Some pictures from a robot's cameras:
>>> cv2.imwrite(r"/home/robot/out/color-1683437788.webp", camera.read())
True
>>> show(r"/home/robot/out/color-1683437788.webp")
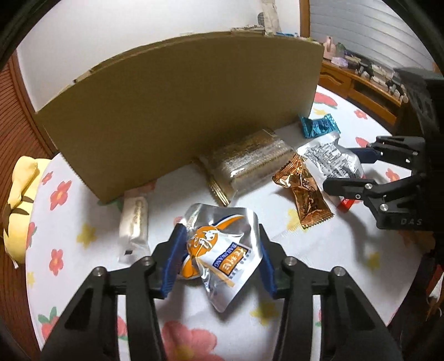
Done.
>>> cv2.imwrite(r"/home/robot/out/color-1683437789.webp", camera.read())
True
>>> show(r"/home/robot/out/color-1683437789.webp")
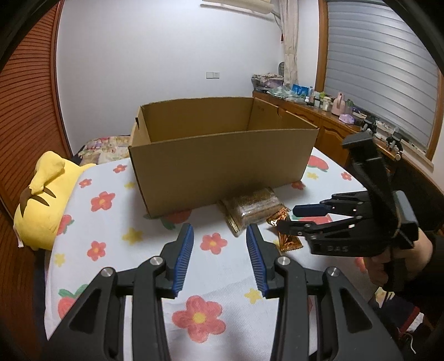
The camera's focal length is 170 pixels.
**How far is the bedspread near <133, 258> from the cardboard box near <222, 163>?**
~174 mm

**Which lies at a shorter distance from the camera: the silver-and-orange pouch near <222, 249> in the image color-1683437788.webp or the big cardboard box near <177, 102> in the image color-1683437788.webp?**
the silver-and-orange pouch

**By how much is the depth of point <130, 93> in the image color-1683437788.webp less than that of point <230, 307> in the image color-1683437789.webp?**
58 mm

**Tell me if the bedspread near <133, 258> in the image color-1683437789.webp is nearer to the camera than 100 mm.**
no

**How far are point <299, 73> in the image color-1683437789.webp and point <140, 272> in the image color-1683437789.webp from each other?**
~2376 mm

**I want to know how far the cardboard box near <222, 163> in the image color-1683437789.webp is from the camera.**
~226 mm

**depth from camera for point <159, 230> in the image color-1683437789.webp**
~229 mm

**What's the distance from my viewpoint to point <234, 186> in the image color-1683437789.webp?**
~264 mm

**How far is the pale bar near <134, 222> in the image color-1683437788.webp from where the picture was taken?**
~126 mm

